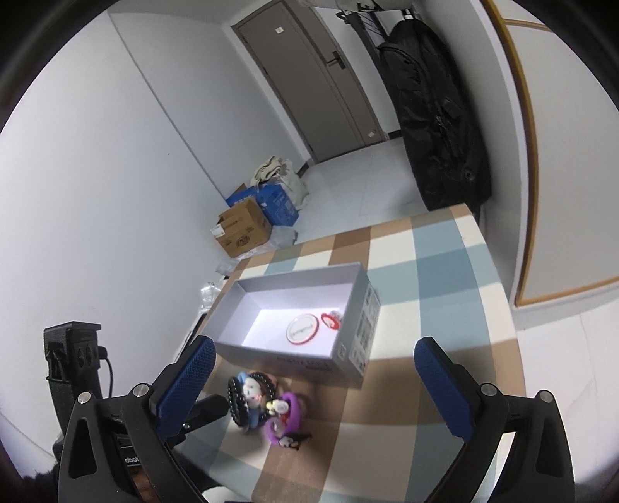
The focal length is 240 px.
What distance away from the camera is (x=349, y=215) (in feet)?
4.363

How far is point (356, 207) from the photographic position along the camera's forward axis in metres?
1.368

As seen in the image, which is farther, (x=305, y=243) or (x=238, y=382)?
(x=305, y=243)

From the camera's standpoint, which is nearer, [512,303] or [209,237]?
[512,303]

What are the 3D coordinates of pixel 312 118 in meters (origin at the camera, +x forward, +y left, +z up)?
(2.165, 0.039, 1.590)

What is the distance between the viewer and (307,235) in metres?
1.381

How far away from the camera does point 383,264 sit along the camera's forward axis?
29.3 cm

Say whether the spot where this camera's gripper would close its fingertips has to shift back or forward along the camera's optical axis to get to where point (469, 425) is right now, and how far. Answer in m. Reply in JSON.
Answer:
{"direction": "back", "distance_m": 0.079}

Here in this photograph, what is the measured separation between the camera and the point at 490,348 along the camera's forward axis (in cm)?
15.0

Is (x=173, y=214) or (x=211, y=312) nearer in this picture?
(x=211, y=312)

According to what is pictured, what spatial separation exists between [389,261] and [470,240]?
108 mm

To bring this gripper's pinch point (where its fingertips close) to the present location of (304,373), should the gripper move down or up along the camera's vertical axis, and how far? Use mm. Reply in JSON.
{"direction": "down", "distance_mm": 56}

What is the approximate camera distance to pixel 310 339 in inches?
10.09

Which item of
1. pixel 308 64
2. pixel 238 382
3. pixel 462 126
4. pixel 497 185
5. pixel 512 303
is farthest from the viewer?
pixel 308 64

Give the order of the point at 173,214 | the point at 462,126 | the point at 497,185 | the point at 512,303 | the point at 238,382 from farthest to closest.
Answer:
the point at 173,214 → the point at 512,303 → the point at 497,185 → the point at 462,126 → the point at 238,382

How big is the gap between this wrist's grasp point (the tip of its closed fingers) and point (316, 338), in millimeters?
131

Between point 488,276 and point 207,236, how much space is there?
52.74 inches

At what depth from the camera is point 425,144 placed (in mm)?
378

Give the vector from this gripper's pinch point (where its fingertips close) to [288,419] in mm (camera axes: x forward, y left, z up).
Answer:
(43, 25, -91)

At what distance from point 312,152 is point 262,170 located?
1230 mm

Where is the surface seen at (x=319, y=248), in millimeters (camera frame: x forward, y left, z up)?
(394, -5, 34)

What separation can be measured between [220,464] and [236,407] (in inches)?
3.42

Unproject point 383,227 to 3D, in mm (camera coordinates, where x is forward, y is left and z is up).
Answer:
(350, -102, 64)

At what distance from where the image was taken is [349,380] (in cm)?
17.5

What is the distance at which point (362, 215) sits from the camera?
1264 millimetres

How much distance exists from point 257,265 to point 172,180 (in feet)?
3.376

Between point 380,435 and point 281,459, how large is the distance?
0.302 ft
